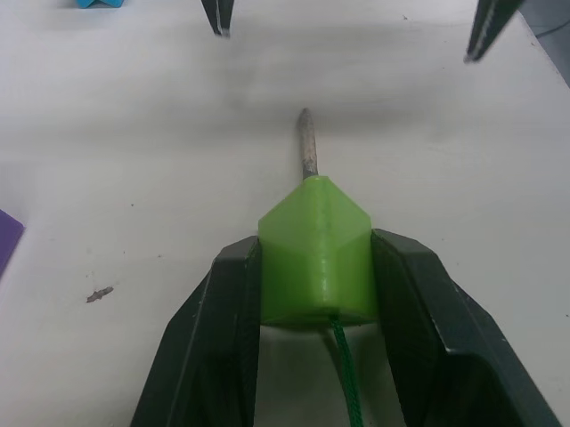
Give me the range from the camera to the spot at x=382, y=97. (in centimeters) 13.2
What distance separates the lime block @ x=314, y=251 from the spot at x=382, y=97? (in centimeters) 8.2
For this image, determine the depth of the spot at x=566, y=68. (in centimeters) 13.9
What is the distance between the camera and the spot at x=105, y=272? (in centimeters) 10.1
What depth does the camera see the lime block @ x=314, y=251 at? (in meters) 0.077
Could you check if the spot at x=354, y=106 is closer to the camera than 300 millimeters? Yep.
